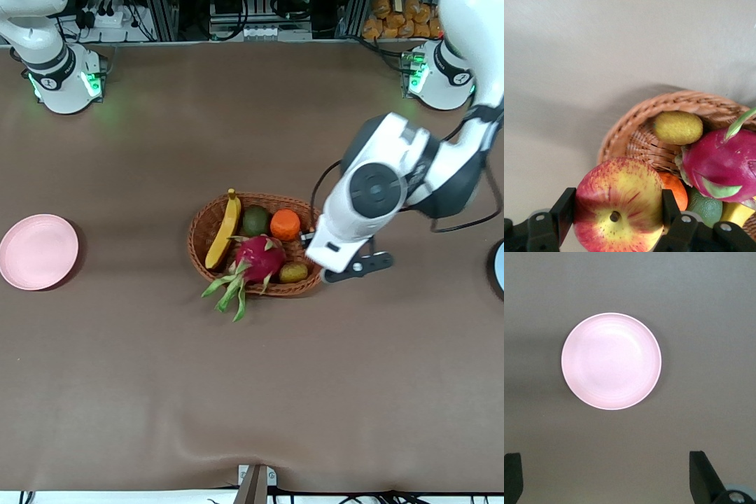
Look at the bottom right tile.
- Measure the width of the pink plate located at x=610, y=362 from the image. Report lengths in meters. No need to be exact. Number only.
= 0.20
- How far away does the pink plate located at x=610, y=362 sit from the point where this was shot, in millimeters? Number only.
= 577
